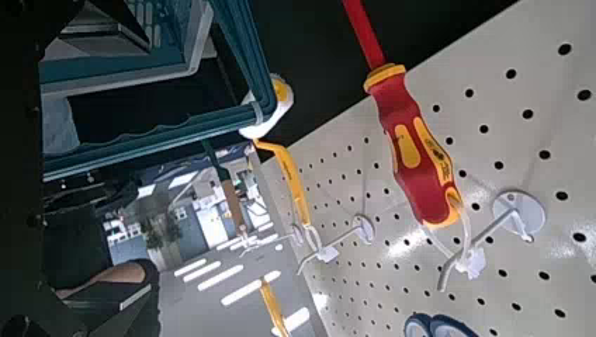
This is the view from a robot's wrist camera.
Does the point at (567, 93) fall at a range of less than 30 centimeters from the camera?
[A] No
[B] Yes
B
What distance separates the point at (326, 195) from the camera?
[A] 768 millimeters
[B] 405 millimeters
B
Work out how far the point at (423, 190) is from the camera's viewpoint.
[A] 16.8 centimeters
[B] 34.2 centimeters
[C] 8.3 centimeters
A
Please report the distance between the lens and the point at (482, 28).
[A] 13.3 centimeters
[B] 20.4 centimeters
B
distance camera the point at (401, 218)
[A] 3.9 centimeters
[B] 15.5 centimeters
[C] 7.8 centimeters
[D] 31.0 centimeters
D
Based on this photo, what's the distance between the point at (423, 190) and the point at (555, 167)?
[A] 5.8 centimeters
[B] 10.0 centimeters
B
